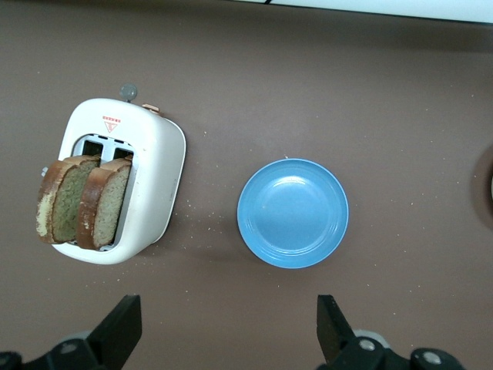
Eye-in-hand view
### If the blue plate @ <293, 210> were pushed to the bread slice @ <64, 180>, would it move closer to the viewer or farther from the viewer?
Closer.

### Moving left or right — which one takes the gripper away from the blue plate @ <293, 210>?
Left.

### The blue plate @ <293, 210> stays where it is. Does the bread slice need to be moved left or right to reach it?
Right.

